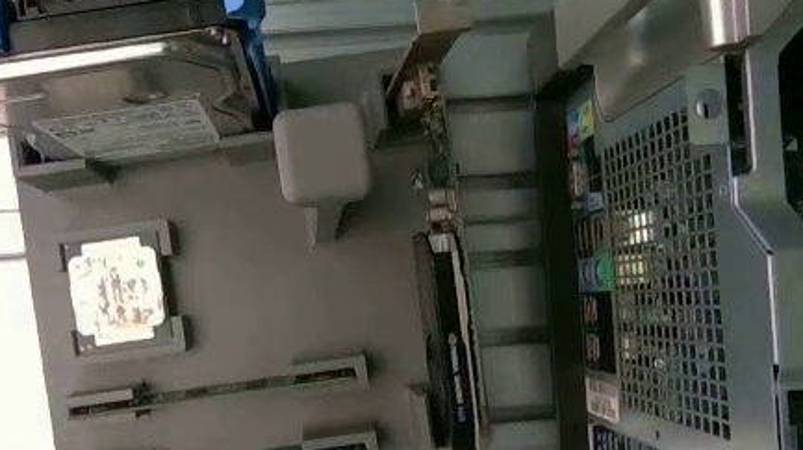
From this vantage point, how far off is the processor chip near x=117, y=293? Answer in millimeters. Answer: ~348 millimeters
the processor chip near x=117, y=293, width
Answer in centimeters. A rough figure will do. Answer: ~4 centimeters
